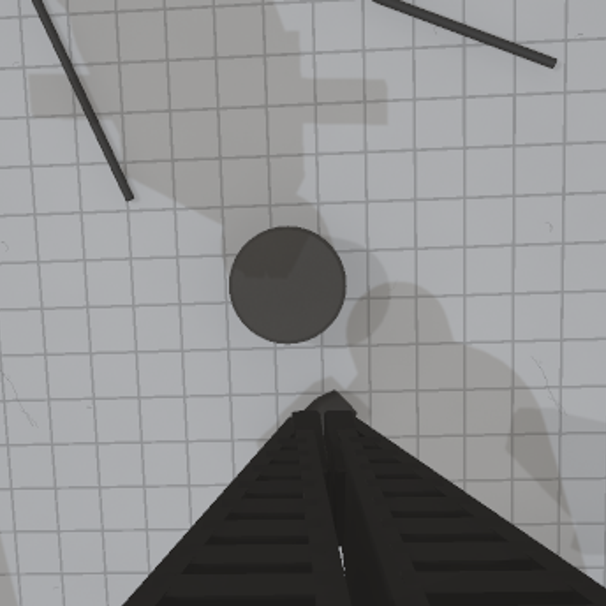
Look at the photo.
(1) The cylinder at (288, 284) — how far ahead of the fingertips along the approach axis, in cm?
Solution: 7.0
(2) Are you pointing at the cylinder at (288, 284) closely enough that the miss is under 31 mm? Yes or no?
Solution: Yes
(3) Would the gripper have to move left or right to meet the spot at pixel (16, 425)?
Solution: left
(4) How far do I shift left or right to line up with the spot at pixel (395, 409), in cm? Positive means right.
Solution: 3.1
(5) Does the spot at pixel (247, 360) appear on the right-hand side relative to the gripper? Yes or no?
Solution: No
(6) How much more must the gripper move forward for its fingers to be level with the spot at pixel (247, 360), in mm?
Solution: 85
